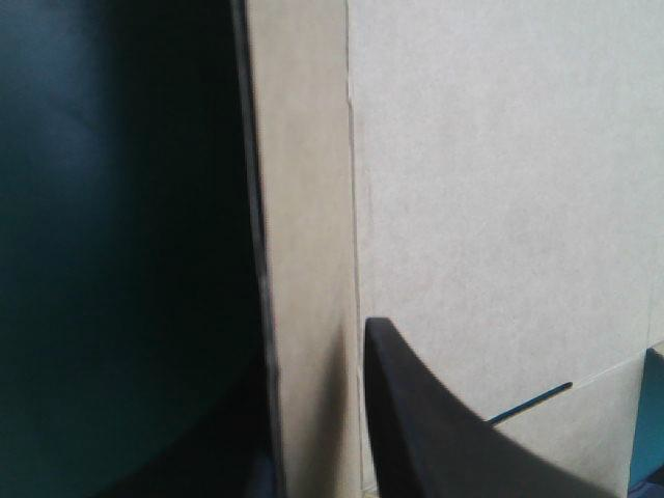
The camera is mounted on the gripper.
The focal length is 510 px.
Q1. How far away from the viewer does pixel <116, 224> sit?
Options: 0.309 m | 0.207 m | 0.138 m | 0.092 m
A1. 0.138 m

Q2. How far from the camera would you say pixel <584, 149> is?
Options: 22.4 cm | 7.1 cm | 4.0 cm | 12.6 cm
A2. 22.4 cm

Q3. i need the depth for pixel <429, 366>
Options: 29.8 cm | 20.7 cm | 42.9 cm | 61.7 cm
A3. 20.7 cm

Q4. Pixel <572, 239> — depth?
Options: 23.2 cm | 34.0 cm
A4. 23.2 cm

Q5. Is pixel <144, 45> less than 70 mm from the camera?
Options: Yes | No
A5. No

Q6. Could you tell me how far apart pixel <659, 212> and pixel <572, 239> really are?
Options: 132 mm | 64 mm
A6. 64 mm

